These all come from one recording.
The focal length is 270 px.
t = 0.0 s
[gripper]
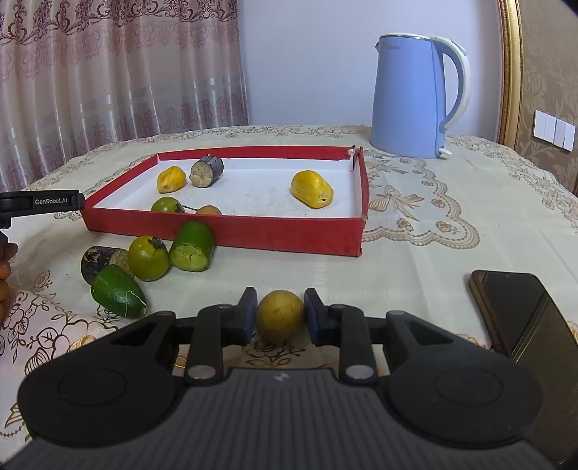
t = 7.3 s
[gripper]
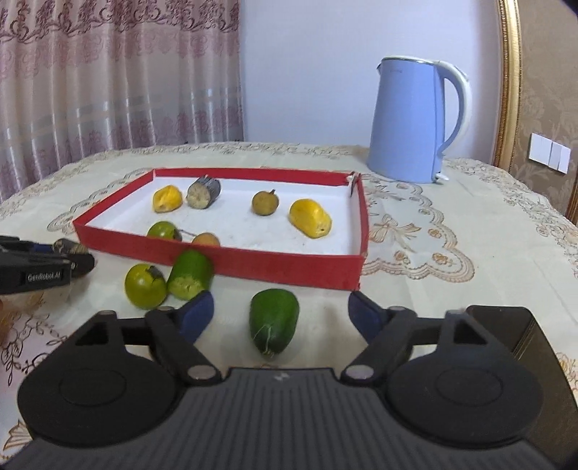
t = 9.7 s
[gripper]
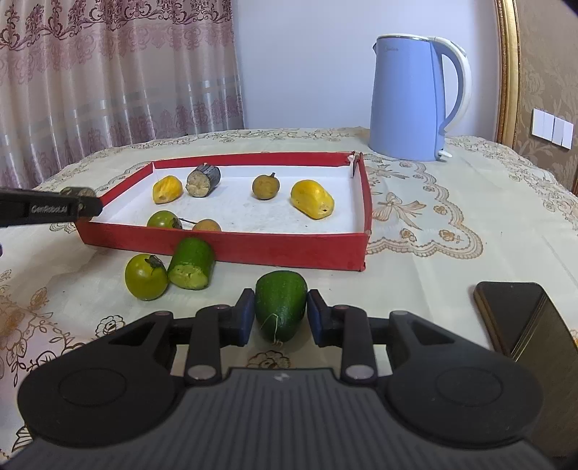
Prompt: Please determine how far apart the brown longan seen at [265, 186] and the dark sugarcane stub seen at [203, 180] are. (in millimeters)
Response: 83 millimeters

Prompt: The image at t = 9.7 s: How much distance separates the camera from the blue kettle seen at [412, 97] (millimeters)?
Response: 383 millimeters

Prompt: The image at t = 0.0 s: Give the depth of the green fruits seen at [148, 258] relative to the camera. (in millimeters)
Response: 183 millimeters

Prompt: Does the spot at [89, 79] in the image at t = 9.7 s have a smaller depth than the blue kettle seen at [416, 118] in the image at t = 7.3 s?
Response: No

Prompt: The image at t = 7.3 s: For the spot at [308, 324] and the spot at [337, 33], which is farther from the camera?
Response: The spot at [337, 33]

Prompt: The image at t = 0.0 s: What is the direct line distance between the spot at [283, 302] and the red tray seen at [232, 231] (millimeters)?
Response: 105 millimeters

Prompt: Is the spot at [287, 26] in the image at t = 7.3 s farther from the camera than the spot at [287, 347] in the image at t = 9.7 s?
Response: Yes

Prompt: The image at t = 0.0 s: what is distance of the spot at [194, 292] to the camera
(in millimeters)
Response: 186 millimeters

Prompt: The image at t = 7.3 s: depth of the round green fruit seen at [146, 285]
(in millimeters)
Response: 176 millimeters

